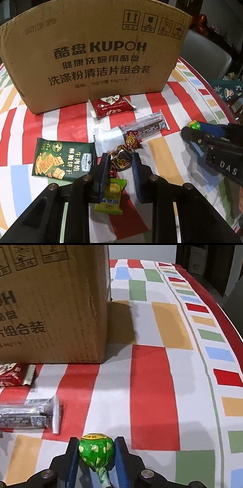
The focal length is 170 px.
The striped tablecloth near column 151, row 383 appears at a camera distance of 6.2 inches.
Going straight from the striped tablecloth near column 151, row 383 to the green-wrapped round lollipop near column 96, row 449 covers 3.4 inches.
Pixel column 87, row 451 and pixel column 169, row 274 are 17.4 inches apart.
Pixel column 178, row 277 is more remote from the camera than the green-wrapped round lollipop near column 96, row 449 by 11.1 inches.
